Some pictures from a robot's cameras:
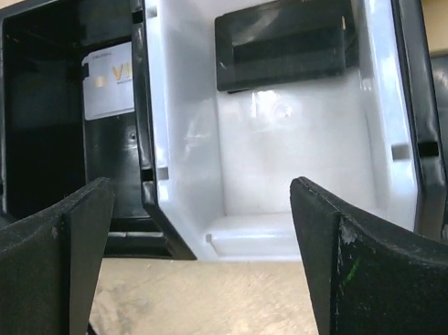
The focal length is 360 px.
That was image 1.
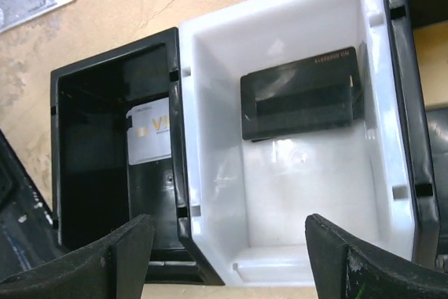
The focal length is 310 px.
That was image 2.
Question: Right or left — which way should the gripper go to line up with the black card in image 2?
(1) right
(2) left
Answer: 1

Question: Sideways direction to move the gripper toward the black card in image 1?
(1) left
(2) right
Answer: 2

